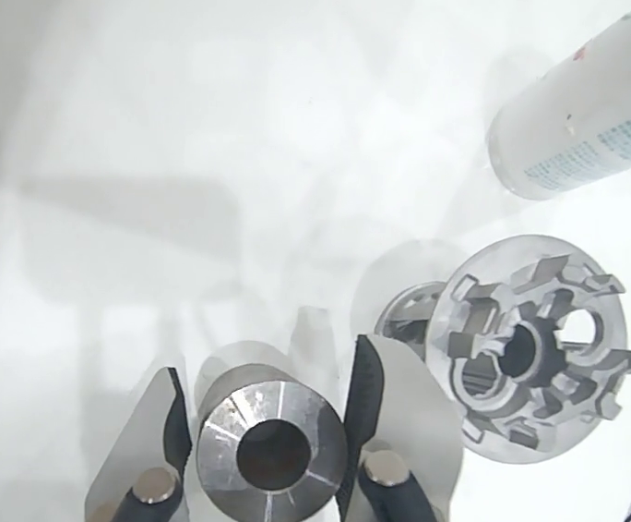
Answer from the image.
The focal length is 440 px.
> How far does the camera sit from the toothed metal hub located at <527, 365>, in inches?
Around 4.5 in
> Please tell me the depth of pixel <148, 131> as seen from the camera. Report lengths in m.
Around 0.150 m
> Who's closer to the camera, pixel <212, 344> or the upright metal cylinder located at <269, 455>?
The upright metal cylinder located at <269, 455>
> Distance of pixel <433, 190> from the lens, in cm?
Around 16.9 cm
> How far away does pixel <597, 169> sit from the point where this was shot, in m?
Around 0.143 m
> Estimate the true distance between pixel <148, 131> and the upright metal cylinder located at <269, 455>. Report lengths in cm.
Around 11.2 cm
